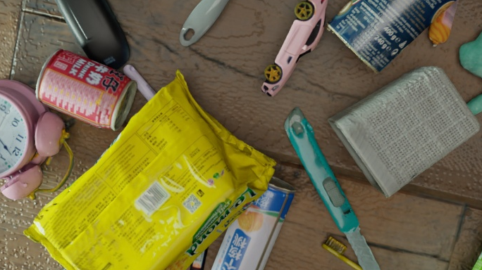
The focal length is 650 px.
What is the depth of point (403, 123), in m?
0.62
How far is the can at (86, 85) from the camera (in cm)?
71.2
